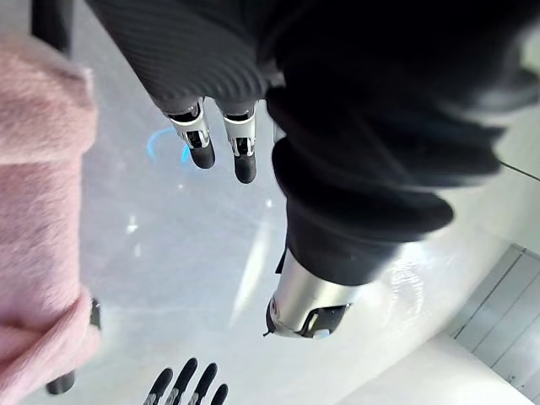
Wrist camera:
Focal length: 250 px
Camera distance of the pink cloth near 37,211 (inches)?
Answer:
4.3 in.
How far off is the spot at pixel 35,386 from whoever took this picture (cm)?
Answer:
13.0 cm.
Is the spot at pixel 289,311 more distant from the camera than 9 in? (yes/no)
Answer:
No.
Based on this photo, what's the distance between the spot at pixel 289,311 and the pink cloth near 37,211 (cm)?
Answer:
11.7 cm.
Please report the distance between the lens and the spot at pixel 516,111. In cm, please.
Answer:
4.6 cm.
